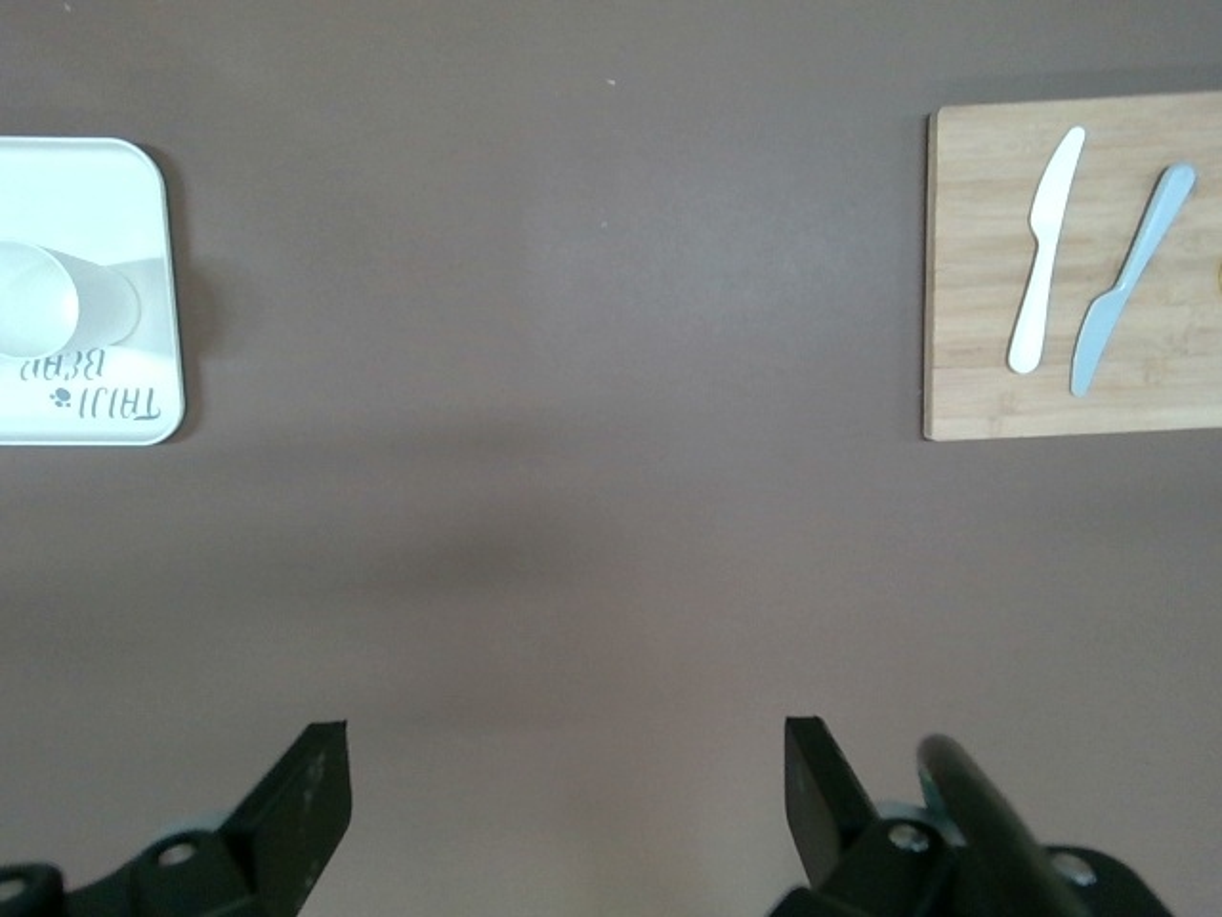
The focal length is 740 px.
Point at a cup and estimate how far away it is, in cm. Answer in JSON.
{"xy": [35, 319], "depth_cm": 53.3}
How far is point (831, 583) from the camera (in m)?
0.59
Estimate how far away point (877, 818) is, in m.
0.11
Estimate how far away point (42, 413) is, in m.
0.56
